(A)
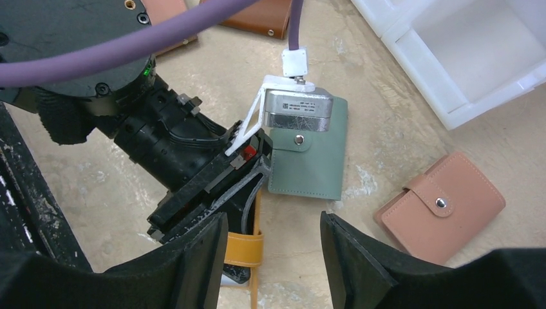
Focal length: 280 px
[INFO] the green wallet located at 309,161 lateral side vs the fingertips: Right
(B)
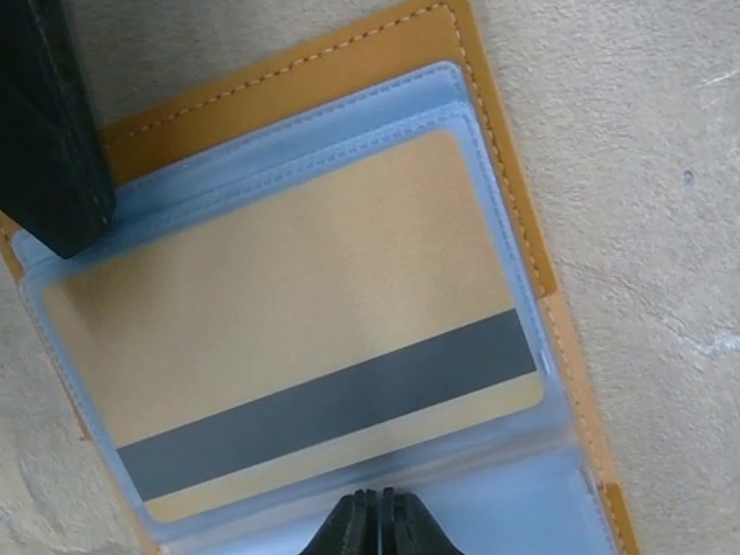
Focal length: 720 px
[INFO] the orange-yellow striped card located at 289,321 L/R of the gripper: Left
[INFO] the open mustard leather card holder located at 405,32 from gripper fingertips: 94 millimetres
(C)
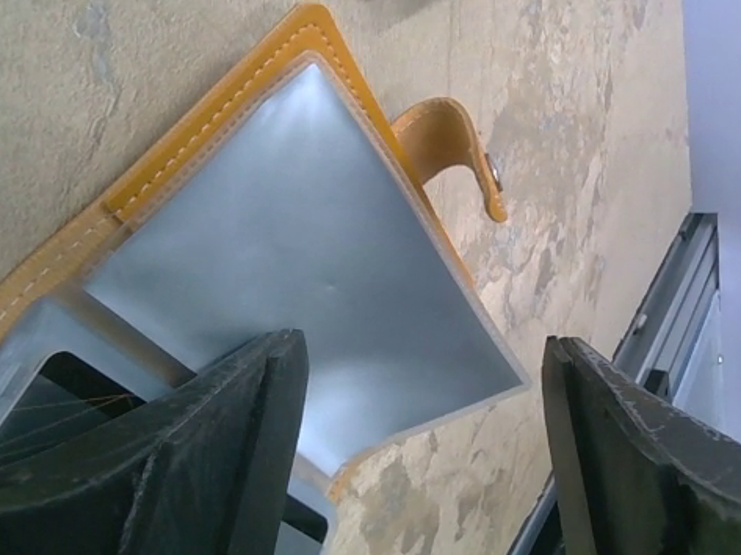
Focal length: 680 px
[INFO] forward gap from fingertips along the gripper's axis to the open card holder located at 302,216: 16 millimetres
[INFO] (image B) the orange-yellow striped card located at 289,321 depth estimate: 142 millimetres
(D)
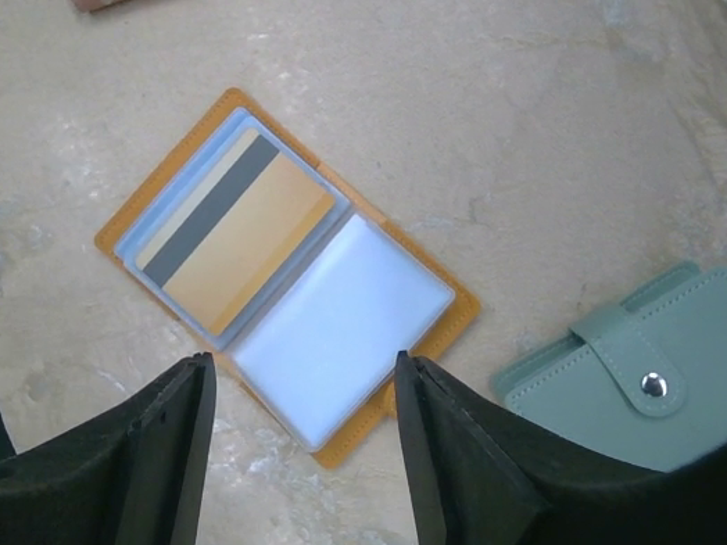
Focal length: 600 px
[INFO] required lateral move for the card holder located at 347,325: Right
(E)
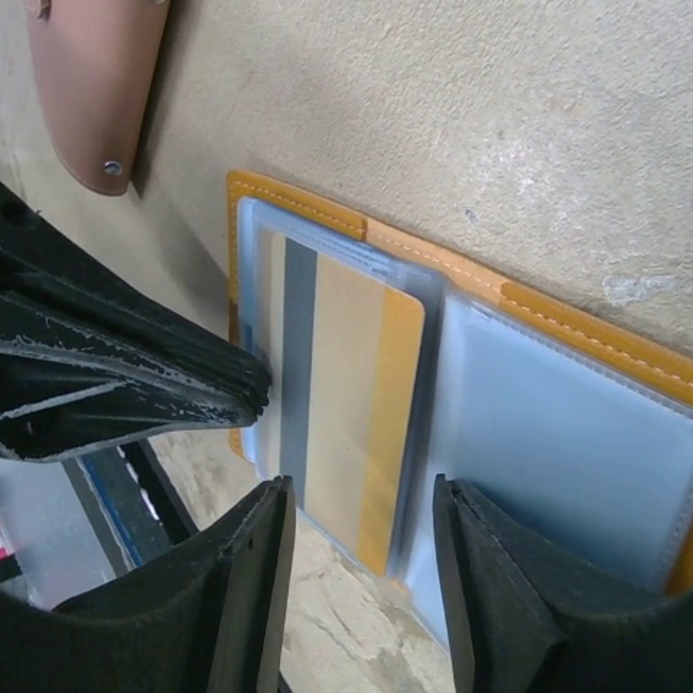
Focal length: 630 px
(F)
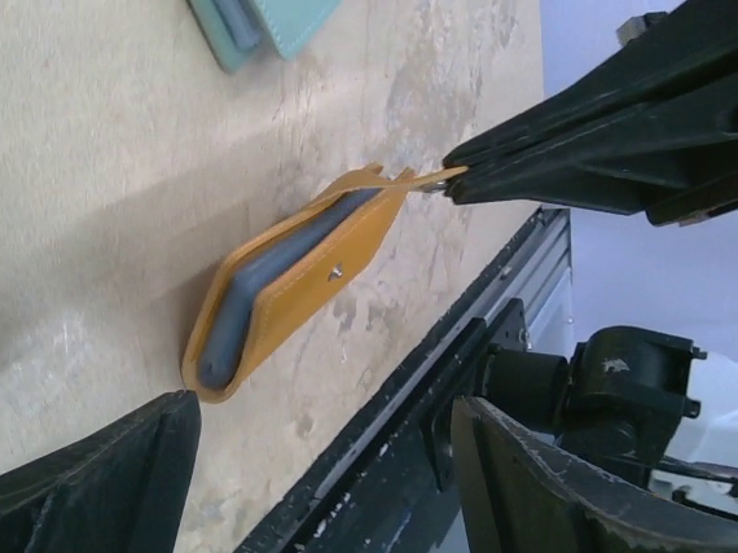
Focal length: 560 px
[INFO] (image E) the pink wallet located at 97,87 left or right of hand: Left
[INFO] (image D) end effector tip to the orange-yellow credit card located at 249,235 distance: 143 millimetres
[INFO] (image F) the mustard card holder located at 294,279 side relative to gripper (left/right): Left
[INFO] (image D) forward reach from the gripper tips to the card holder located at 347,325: 86 millimetres
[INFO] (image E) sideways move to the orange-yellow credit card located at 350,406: 3 millimetres left
